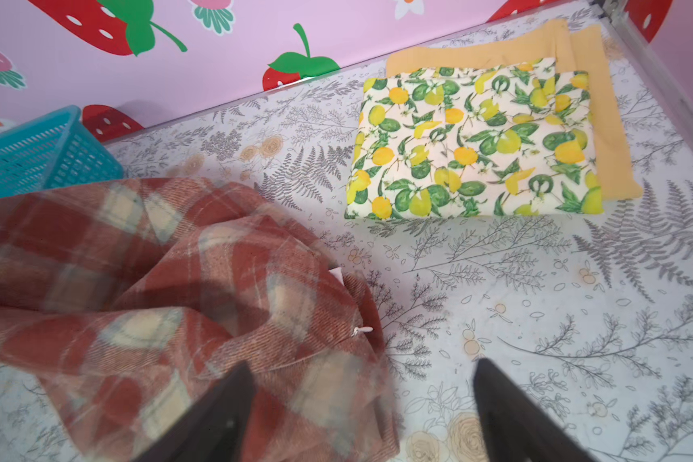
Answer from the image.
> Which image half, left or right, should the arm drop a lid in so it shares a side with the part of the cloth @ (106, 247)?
Left.
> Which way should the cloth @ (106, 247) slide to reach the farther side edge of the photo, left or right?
Right.
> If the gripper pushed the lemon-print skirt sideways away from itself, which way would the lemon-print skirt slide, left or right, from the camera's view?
Right.
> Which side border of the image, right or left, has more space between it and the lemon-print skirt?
Left.
